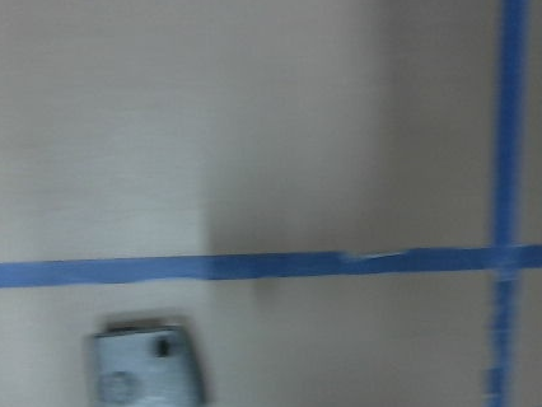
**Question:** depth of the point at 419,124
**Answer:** approx. 227 mm

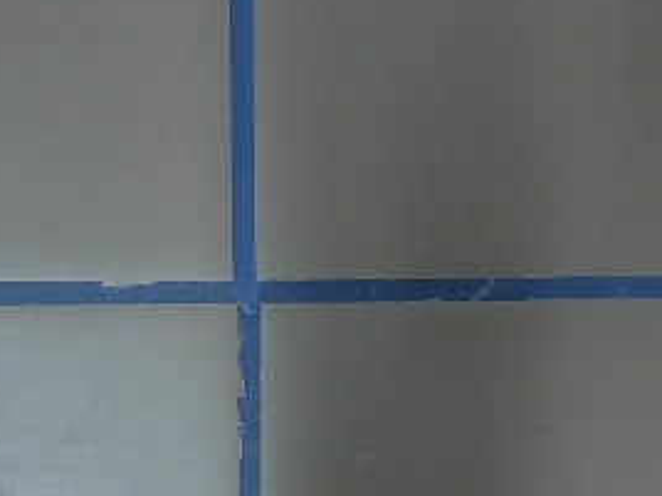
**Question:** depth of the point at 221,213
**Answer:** approx. 500 mm

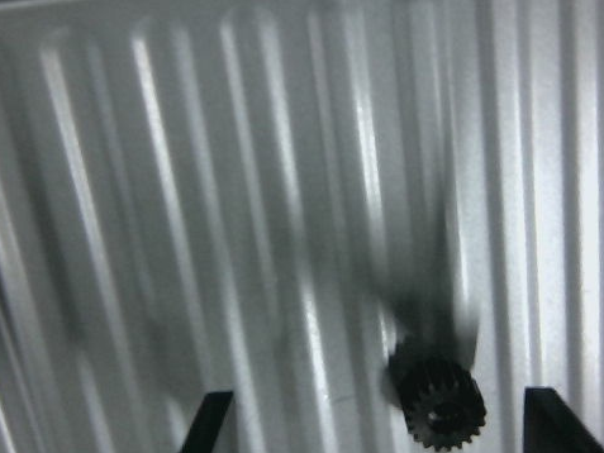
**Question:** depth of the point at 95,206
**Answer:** approx. 146 mm

